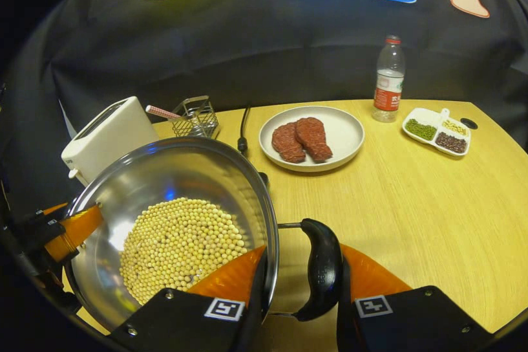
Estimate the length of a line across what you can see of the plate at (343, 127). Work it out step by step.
Real size ≈ 19.9 cm
Opposite edges: (259, 139), (363, 139)
Size in the image = 363 - 259 = 104 px
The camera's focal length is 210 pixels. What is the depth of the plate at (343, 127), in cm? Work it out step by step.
Depth = focal length × real size / size in the image = 210 × 19.9 / 104 = 40.2 cm
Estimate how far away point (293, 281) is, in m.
0.21
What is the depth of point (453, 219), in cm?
23.3
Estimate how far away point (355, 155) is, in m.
0.37
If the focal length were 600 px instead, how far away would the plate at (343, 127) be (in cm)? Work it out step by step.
Depth = focal length × real size / size in the image = 600 × 19.9 / 104 = 114.8 cm
